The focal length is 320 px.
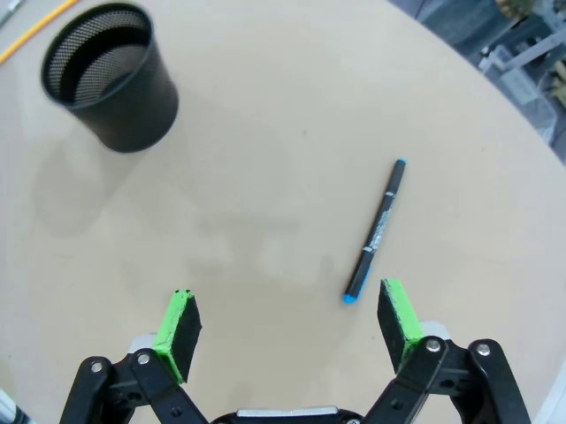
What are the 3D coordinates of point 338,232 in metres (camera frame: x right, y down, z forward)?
(0.045, 0.012, 0.262)

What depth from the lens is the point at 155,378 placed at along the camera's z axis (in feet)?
0.264

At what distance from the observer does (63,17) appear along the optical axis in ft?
0.805

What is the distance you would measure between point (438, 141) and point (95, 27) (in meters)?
0.313

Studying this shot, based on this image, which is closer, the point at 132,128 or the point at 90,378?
the point at 90,378

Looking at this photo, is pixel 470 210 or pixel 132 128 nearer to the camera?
pixel 132 128

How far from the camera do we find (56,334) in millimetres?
219

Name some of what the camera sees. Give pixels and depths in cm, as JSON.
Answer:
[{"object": "dark pen", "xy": [376, 231], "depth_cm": 25.9}]

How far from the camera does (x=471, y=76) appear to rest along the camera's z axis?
30.3 centimetres

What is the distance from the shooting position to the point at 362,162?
27.1cm

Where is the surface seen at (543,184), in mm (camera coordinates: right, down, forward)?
(323, -43, 306)

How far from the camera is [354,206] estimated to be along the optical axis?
0.266 metres

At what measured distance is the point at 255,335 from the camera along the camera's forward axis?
0.802 feet

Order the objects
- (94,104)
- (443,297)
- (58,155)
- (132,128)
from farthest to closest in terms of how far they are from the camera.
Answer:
1. (443,297)
2. (58,155)
3. (132,128)
4. (94,104)

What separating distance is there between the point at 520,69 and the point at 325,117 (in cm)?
184.4

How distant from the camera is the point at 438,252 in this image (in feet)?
0.898

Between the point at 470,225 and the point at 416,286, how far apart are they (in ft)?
0.283

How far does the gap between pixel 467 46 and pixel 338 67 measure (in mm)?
960
